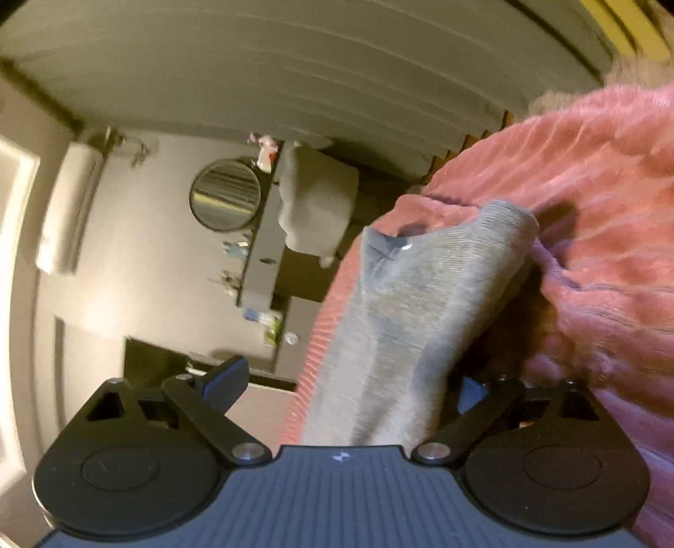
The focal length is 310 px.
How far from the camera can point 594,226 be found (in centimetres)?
9.9

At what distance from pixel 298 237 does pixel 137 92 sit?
1062mm

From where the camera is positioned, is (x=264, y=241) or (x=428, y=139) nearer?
(x=428, y=139)

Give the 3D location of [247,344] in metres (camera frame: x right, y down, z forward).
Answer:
(-0.567, 0.340, 1.723)

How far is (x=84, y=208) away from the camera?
146.6cm

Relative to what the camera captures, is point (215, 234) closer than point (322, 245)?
No

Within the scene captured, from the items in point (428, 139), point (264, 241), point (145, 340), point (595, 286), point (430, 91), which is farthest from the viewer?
point (145, 340)

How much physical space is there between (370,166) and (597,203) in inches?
58.57

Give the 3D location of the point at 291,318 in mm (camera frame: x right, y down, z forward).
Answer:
(-246, 150, 1401)

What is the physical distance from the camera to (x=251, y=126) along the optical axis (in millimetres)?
1285

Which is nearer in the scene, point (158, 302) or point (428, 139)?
point (428, 139)

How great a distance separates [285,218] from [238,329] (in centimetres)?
85.8

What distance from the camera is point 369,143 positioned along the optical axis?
4.079 feet

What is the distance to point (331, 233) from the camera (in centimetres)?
123.6

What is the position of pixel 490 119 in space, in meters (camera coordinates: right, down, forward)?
(0.475, -0.541, 0.833)

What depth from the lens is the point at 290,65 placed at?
77.2 centimetres

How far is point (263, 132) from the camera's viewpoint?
52.33 inches

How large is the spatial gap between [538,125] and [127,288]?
6.747ft

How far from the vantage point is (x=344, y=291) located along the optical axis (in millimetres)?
484

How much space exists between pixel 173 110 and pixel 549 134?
1616 millimetres

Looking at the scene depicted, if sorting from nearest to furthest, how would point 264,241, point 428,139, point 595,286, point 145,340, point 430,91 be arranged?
1. point 595,286
2. point 430,91
3. point 428,139
4. point 264,241
5. point 145,340

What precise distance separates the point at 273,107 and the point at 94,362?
1.946 metres

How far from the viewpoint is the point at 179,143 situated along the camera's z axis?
1.570 m
